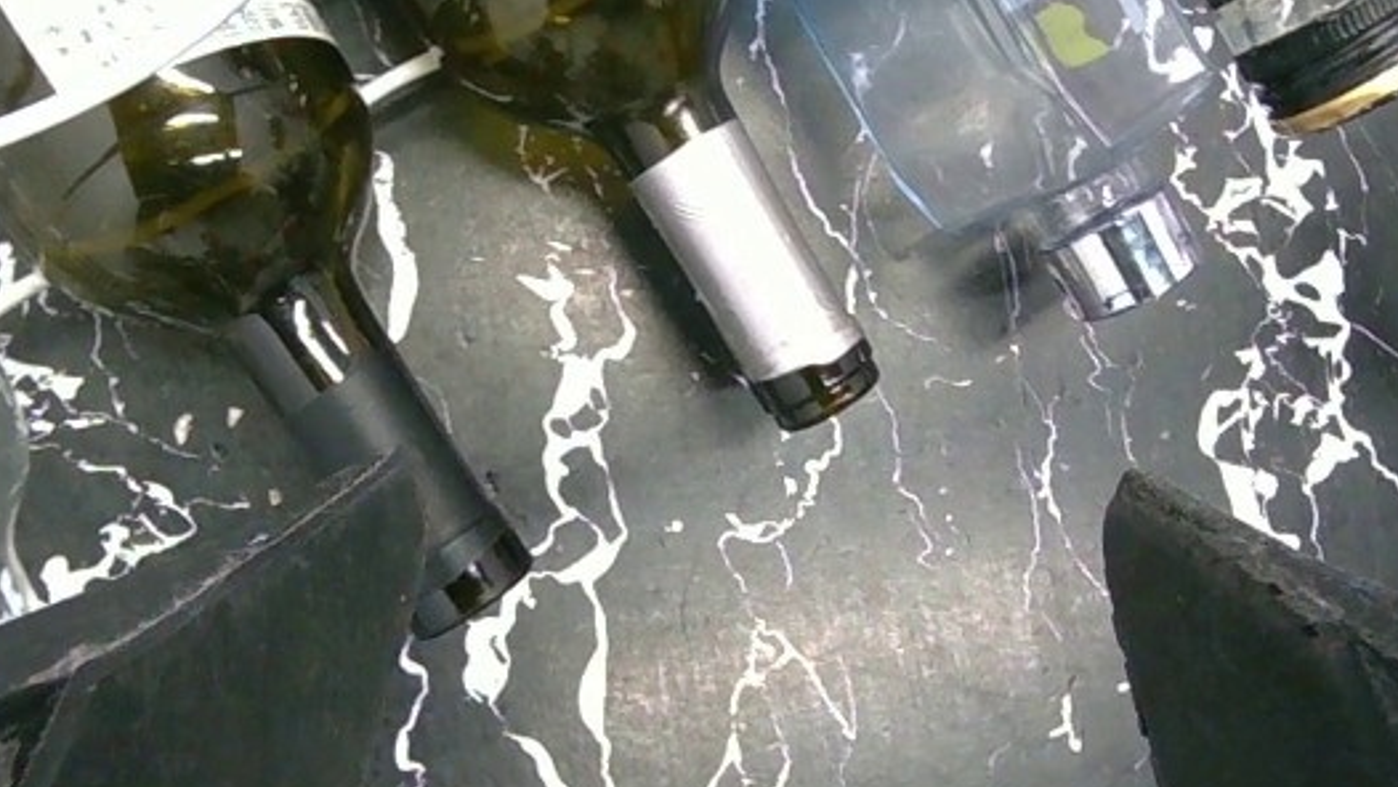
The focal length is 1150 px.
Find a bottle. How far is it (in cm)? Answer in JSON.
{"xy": [179, 203], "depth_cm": 21.8}
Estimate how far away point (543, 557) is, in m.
0.292
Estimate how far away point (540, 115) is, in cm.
25.9
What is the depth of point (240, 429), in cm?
27.8
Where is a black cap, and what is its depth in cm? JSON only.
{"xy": [814, 389], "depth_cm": 25.9}
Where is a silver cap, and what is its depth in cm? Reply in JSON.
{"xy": [1120, 267], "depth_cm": 27.1}
